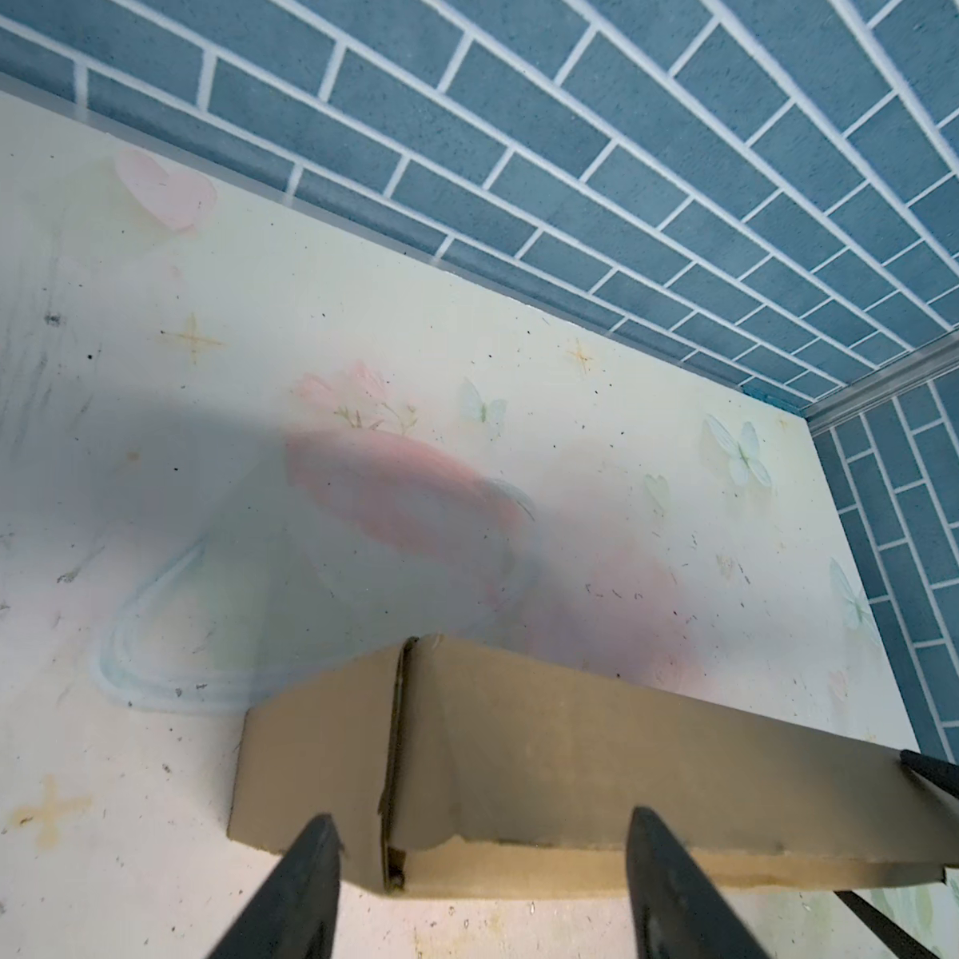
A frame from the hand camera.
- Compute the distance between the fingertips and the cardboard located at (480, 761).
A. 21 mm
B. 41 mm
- A
